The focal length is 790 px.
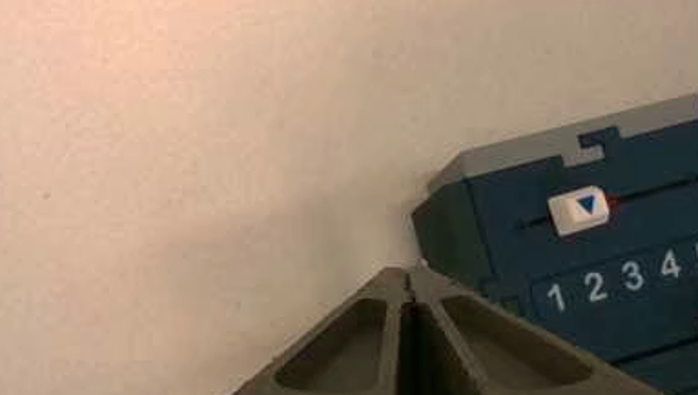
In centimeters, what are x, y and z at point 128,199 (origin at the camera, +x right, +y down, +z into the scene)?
(-10.1, 0.0, 36.4)

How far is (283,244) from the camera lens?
1.201 ft

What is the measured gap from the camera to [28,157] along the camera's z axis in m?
0.363

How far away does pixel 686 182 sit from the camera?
29.5cm

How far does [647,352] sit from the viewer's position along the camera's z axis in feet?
0.933

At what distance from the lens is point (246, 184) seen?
369 mm

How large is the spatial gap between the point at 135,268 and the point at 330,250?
0.089 metres

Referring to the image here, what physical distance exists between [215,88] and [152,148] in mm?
41

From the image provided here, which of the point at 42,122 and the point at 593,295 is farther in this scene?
the point at 42,122

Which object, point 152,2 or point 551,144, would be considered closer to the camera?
point 551,144

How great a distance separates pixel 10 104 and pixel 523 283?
247 mm

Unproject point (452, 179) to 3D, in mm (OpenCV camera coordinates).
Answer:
(40, -7, 301)

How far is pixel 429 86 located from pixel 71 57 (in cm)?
17.1

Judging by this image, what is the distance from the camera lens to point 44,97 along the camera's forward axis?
1.207ft

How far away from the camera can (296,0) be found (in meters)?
0.385

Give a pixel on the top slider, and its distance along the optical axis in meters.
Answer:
(584, 208), 0.275 meters

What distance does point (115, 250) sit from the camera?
0.360 metres
